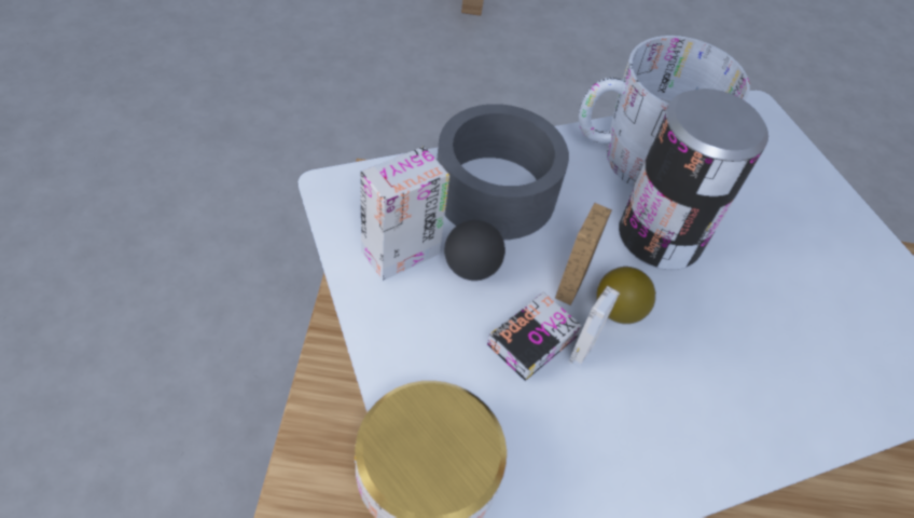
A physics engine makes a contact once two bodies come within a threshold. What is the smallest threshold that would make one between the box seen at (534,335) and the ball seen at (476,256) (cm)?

3.2 cm

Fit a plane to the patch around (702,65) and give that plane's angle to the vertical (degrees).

2°

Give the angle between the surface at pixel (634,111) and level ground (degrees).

88°

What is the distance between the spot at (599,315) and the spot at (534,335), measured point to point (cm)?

5.7 cm

